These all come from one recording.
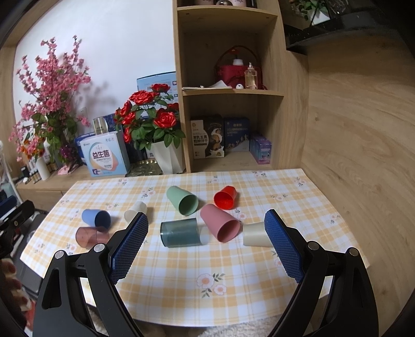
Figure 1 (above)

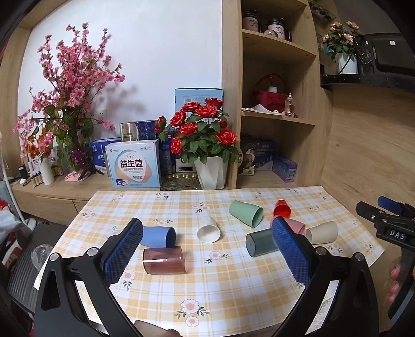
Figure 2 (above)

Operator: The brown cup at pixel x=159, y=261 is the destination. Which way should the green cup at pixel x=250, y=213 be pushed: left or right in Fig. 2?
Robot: left
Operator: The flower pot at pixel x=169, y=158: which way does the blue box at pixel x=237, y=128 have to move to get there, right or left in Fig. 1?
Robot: left
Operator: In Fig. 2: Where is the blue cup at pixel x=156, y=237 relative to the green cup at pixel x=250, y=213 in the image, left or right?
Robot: left
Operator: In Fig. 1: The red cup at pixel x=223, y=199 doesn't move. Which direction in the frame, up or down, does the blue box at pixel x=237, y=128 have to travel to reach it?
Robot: down
